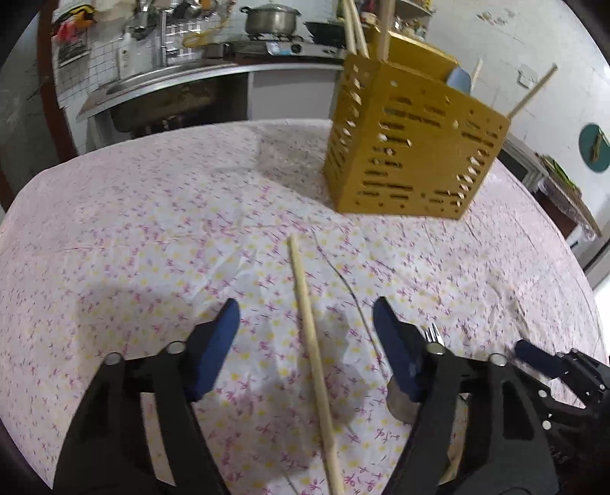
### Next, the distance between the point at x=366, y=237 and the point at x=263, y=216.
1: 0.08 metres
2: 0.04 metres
1

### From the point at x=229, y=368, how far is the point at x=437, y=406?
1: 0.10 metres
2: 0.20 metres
1

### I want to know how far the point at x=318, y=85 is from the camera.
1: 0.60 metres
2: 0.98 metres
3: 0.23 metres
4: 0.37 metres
2

